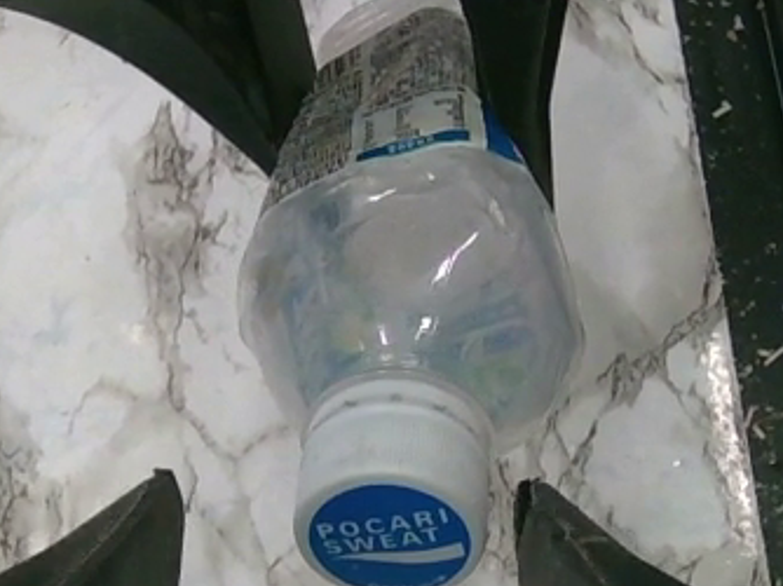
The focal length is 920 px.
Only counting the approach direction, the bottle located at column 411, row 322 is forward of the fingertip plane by 2.5 cm.
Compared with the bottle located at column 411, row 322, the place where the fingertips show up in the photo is lower.
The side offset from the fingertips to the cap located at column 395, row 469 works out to 0.7 cm to the right.
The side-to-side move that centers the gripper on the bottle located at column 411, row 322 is 1.0 cm to the right.
